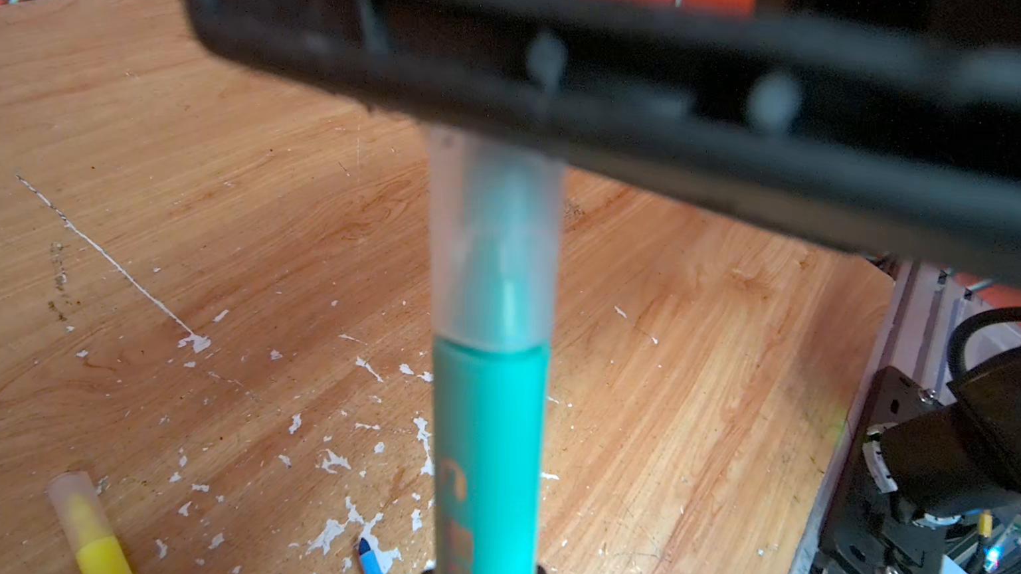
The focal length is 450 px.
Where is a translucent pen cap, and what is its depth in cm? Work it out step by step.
Location: (70, 491)
Edges: (63, 474), (93, 541)
Apparent size = sqrt((93 - 63)^2 + (541 - 474)^2) = 73 px
Actual size ≈ 3.4 cm
Distance from the camera = focal length * actual size / apparent size = 450 * 3.4 / 73 = 21.0 cm
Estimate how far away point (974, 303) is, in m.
0.484
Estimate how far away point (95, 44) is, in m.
0.375
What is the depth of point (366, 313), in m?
0.304
